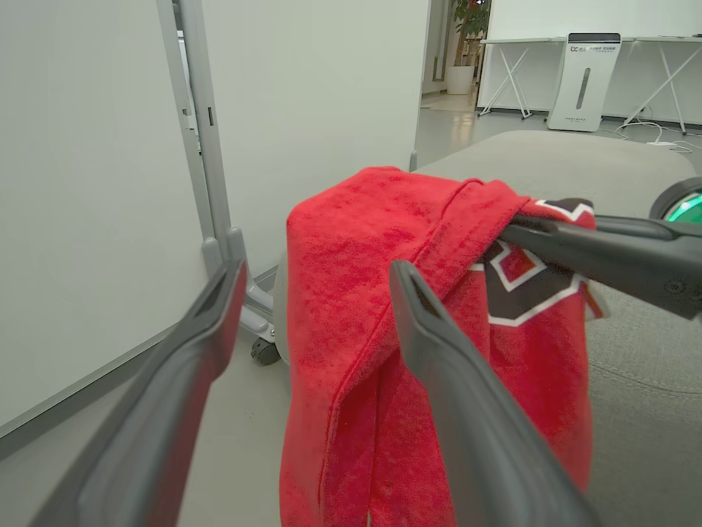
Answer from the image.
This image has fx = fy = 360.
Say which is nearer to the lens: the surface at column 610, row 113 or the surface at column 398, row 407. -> The surface at column 398, row 407.
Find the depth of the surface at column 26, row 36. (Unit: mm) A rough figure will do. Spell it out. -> Three hundred ninety-one millimetres.
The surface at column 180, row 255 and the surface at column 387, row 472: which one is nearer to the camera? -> The surface at column 387, row 472.
